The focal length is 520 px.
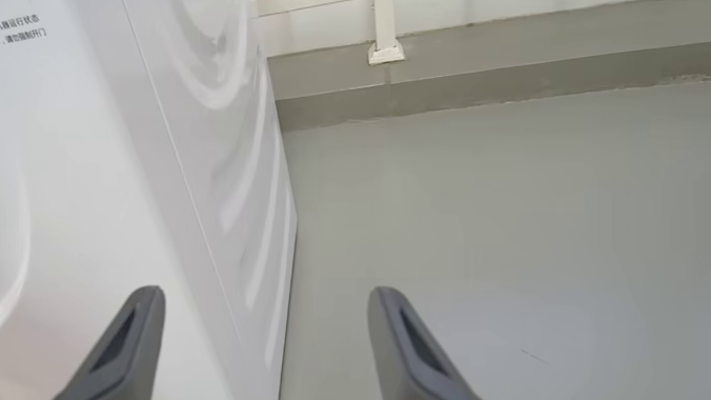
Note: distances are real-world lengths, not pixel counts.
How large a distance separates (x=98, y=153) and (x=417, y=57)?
104.9 cm

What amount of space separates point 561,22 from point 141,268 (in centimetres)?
121.8

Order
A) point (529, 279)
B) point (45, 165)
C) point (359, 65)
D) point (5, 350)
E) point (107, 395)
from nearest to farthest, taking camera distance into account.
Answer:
point (107, 395) < point (45, 165) < point (5, 350) < point (529, 279) < point (359, 65)

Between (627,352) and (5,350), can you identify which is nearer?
(5,350)

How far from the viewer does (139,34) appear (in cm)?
30.1

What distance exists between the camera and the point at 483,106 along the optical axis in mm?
1178

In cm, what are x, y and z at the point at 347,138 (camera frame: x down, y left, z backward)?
(-13.0, 2.5, -114.0)

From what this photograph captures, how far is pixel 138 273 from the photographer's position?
32.5 centimetres

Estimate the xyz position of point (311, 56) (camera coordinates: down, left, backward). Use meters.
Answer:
(-0.352, 0.116, -1.319)

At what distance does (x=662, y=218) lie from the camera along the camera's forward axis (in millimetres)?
833

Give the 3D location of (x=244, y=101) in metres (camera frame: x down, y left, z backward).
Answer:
(-0.108, 0.123, -0.565)

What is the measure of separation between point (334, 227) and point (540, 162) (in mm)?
379

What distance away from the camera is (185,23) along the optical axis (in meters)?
0.390

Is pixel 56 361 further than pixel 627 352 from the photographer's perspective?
No

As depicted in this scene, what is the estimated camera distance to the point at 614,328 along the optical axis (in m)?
0.672

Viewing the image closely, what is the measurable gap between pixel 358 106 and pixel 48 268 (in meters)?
0.903

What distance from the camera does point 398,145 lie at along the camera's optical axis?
1086 mm

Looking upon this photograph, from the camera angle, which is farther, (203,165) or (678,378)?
(678,378)

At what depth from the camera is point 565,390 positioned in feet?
1.983

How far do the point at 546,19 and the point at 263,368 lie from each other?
1125 mm

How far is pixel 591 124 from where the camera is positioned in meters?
1.077

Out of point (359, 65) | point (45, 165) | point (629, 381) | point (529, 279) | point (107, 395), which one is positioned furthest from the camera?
point (359, 65)

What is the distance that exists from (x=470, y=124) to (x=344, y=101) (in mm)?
261
